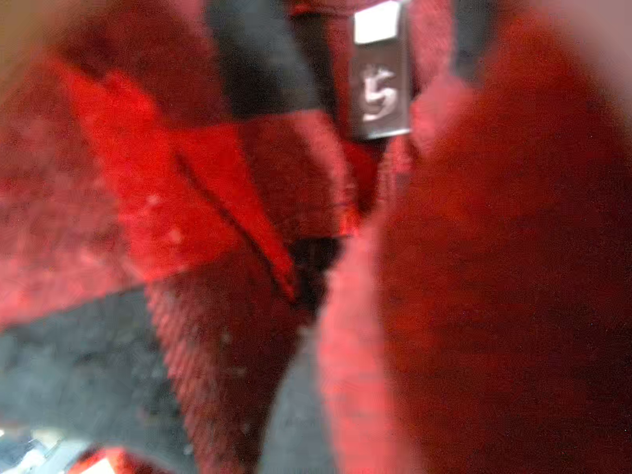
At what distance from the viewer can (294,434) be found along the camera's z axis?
0.061m

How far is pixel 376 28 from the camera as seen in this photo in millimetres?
85

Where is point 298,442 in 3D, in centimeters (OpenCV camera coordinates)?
(-0.4, 4.3, 6.0)

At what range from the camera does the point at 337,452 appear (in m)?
0.055

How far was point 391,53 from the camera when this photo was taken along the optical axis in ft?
0.280

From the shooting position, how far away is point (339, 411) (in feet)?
0.189

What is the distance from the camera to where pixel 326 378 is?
61 mm

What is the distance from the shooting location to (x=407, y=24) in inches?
3.30

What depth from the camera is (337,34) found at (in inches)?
3.41

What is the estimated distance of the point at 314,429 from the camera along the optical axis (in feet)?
0.194
